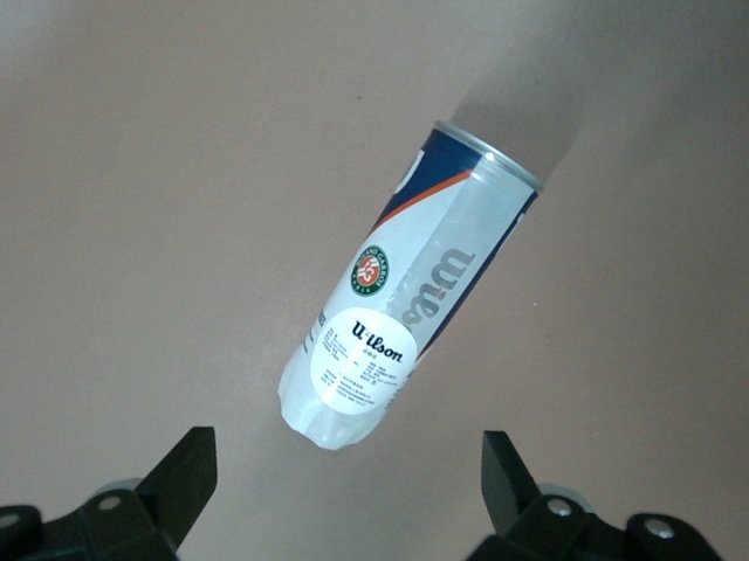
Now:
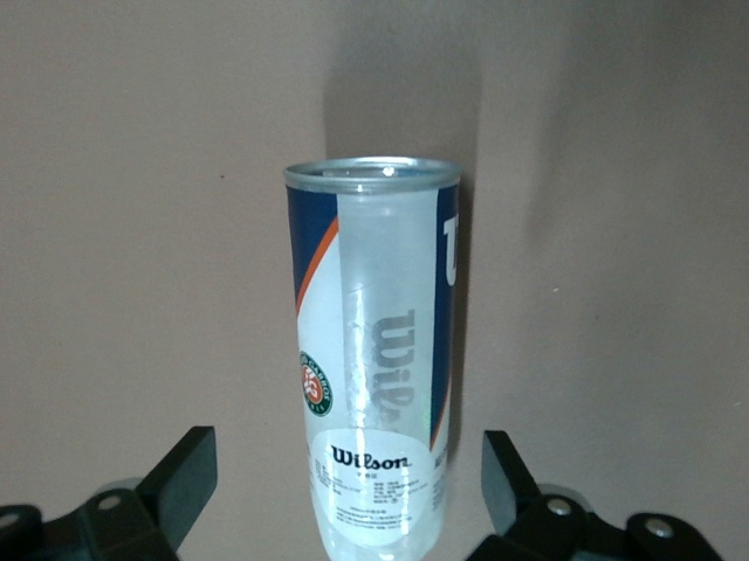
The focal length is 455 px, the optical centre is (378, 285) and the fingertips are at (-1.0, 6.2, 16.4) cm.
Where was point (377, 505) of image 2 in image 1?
[360, 380]
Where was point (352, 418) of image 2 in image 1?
[388, 307]
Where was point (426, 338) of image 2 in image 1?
[468, 279]
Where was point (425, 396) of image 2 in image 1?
[440, 318]
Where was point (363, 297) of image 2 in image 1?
[453, 227]
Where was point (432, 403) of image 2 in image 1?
[439, 326]
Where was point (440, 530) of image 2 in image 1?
[375, 426]
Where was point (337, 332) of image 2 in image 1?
[420, 242]
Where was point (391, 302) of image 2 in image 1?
[467, 241]
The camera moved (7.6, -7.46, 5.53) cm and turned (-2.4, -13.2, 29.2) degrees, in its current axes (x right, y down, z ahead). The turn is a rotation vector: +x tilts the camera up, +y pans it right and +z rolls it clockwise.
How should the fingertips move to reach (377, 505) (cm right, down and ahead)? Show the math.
Same point in image 1: (360, 380)
Lens distortion: small
Without the rotation = (360, 380) rotated by (2.4, 13.2, -29.2) degrees = (507, 333)
Parallax in y = 333 - 505 = -172 px
Pixels from centre = 333 - 285 = 48 px
Depth = (focal length * move down - pixels from centre * move ahead) / parallax = (455 * (-7.46) - 48 * 5.53) / (-172) = (-3394.3 - 265.44) / (-172) = -3659.74 / (-172) = 21.3 cm
Right of the camera = (x - centre x) * depth / focal length = (377 - 378) * 21.3 / 455 = 0.0 cm
Down from the camera = (y - centre y) * depth / focal length = (505 - 285) * 21.3 / 455 = 10.3 cm
Offset = (right, down, depth) - fingertips = (0.0, 10.3, 21.3) - (-1.0, 6.2, 16.4) = (1.0, 4.1, 4.9) cm
Between the fingers? no
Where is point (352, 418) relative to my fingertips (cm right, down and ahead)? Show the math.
Same point in image 1: (388, 307)
Lens distortion: small
Without the rotation = (388, 307) rotated by (2.4, 13.2, -29.2) degrees = (496, 254)
Parallax in y = 254 - 418 = -164 px
Pixels from centre = 254 - 285 = -31 px
Depth = (focal length * move down - pixels from centre * move ahead) / parallax = (455 * (-7.46) - (-31) * 5.53) / (-164) = (-3394.3 - (-171.43)) / (-164) = -3222.87 / (-164) = 19.7 cm
Right of the camera = (x - centre x) * depth / focal length = (352 - 378) * 19.7 / 455 = -1.1 cm
Down from the camera = (y - centre y) * depth / focal length = (418 - 285) * 19.7 / 455 = 5.8 cm
Offset = (right, down, depth) - fingertips = (-1.1, 5.8, 19.7) - (-1.0, 6.2, 16.4) = (-0.1, -0.4, 3.3) cm
Between the fingers? no
